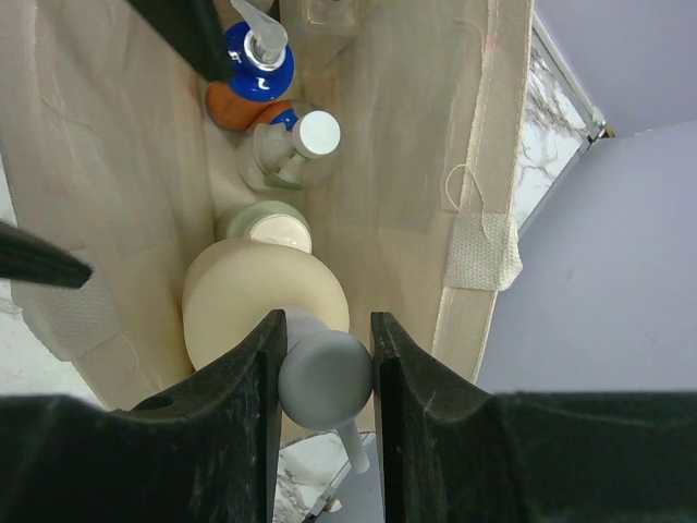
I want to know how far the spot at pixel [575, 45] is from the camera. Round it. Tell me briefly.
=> From the lens, the spot at pixel [575, 45] is about 58 centimetres away.
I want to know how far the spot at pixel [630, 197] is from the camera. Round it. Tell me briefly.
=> From the lens, the spot at pixel [630, 197] is about 55 centimetres away.
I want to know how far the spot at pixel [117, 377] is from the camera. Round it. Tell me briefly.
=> From the lens, the spot at pixel [117, 377] is about 17 centimetres away.
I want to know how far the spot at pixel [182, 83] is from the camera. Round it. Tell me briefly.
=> From the lens, the spot at pixel [182, 83] is about 37 centimetres away.
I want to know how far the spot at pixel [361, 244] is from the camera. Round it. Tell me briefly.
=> From the lens, the spot at pixel [361, 244] is about 34 centimetres away.
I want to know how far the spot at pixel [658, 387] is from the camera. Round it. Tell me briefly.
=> From the lens, the spot at pixel [658, 387] is about 38 centimetres away.
